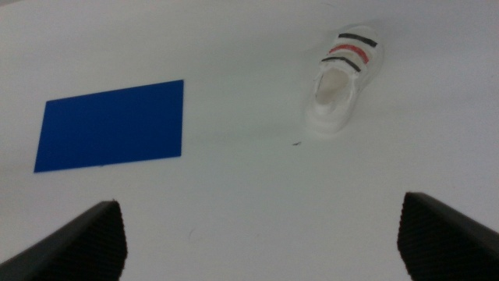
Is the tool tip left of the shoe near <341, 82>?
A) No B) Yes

B

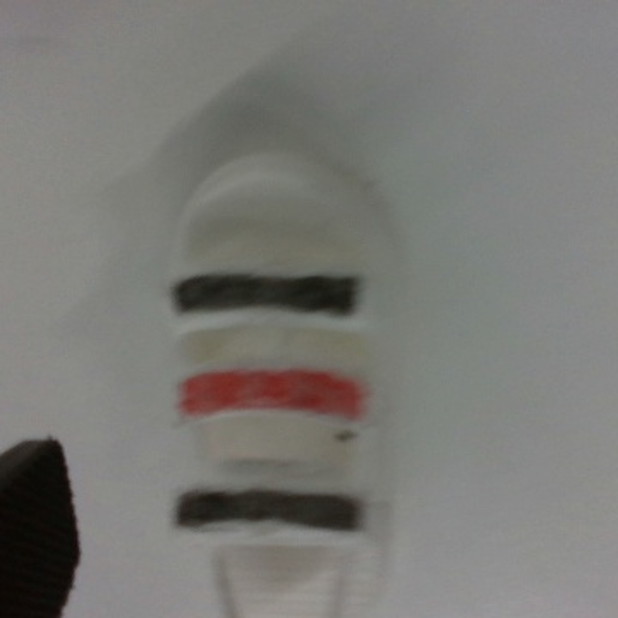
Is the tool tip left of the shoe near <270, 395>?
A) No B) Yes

A

